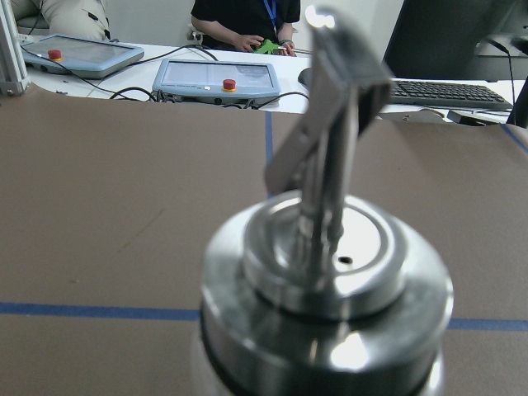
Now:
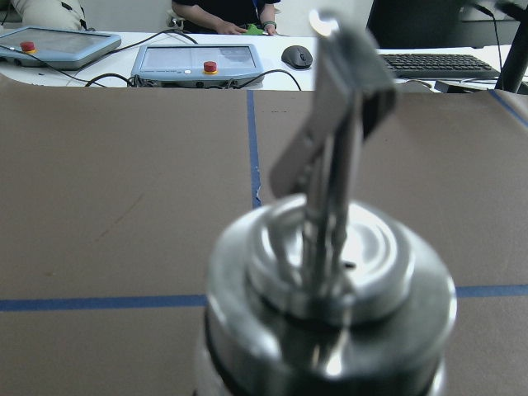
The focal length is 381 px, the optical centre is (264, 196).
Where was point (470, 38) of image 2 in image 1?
[485, 72]
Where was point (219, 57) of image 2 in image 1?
[238, 75]
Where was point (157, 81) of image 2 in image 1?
[177, 95]
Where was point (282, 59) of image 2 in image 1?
[299, 80]
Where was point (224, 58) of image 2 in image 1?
[243, 77]
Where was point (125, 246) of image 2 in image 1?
[145, 258]
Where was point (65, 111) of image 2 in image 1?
[91, 122]
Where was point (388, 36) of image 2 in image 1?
[404, 65]
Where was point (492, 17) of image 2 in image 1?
[507, 54]
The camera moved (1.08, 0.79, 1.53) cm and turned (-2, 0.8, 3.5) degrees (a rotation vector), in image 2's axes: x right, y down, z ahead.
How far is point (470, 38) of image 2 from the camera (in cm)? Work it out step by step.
Match in image 1: (485, 72)
Lens distortion: small
Without the rotation = (485, 72) rotated by (2, -0.8, -3.5) degrees = (472, 45)
Parallax in y = 45 - 38 = 7 px, too small to triangulate
Estimated depth: about 73.7 cm
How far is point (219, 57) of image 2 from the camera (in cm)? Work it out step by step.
Match in image 1: (238, 75)
Lens distortion: small
Without the rotation = (238, 75) rotated by (2, -0.8, -3.5) degrees = (224, 62)
Parallax in x = 224 - 219 = 5 px, too small to triangulate
Estimated depth: about 94.4 cm
